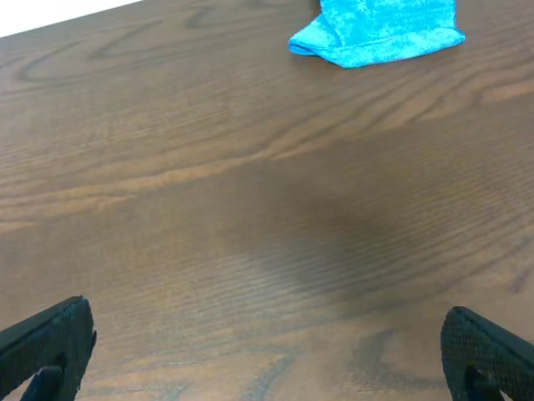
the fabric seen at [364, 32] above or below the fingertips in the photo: Above
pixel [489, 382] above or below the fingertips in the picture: Below
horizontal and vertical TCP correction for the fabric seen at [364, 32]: Right: 0.110 meters and up: 0.073 meters
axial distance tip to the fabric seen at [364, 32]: 0.384 meters
